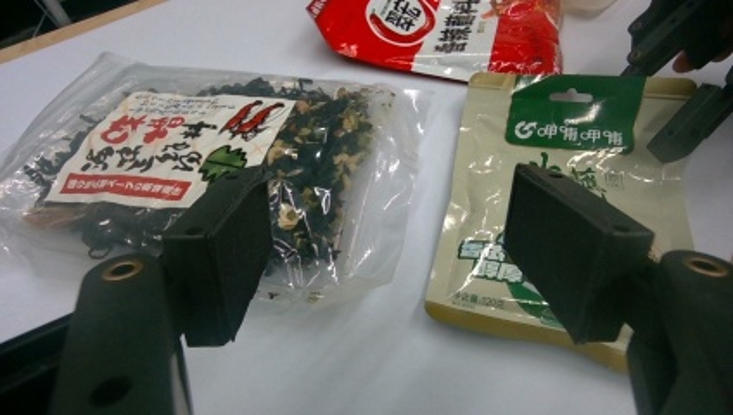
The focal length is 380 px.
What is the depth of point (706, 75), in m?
0.295
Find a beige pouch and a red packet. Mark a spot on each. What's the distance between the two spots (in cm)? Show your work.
Beige pouch: at (571, 163), depth ≈ 23.4 cm
Red packet: at (441, 30), depth ≈ 33.4 cm
Difference in the image plane ≈ 14.4 cm
Depth difference = 33.4 − 23.4 = 10.0 cm
Total distance = √(difference in the image plane² + depth difference²) = √(14.4² + 10.0²) = 17.5 cm
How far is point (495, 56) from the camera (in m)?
0.292
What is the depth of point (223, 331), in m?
0.079
